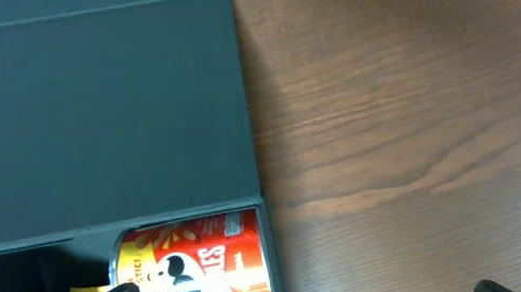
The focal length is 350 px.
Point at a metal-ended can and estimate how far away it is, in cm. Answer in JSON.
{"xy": [191, 259], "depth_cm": 22.4}
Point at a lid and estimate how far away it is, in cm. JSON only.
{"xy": [108, 135], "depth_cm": 22.9}
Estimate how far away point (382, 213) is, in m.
0.301
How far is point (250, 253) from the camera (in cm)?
22.7
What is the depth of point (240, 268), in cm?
22.6
